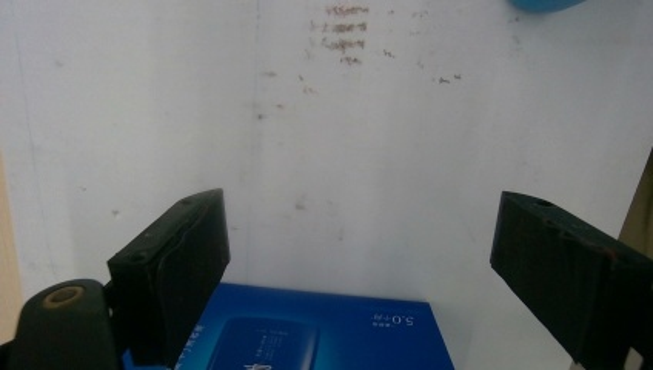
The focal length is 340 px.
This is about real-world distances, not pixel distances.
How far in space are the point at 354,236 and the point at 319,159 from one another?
2.75 inches

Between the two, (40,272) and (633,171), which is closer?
(633,171)

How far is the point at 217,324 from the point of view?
0.239 meters

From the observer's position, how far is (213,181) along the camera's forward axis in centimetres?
26.8

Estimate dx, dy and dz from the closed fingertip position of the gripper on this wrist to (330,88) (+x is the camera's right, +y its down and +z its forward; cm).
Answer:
(-0.7, -7.8, 13.2)

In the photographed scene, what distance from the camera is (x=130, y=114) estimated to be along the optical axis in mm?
257

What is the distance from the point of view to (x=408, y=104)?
0.806 feet

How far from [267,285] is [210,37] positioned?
8.00 inches

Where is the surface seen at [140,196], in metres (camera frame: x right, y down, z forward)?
(-0.154, 0.009, 0.275)

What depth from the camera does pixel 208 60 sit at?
0.244m

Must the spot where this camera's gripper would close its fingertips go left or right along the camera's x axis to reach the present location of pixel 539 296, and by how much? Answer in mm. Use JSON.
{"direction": "right", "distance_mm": 38}

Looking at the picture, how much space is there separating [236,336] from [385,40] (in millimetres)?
230

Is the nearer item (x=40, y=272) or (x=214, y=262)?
(x=214, y=262)

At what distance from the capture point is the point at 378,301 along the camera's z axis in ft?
0.929

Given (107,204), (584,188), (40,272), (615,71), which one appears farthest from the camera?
(40,272)

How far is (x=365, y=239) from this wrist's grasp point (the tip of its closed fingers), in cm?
16.7

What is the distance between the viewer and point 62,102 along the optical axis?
25.7 cm

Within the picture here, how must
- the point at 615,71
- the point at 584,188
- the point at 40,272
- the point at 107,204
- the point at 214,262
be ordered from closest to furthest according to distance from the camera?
the point at 214,262, the point at 615,71, the point at 584,188, the point at 107,204, the point at 40,272

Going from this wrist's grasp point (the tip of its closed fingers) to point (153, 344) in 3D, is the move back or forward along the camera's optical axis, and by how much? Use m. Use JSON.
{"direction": "back", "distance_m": 0.048}

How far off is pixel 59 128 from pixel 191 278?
0.882 ft

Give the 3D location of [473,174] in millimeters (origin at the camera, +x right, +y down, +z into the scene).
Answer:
(113, -8, 258)

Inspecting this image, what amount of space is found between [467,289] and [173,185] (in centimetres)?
26.0

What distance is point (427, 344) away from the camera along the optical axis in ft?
0.776

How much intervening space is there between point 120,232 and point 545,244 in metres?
0.310

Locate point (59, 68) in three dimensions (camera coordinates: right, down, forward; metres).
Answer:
(-0.202, -0.088, 0.251)

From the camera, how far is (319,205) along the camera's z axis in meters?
0.269

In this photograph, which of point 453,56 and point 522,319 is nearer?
point 453,56
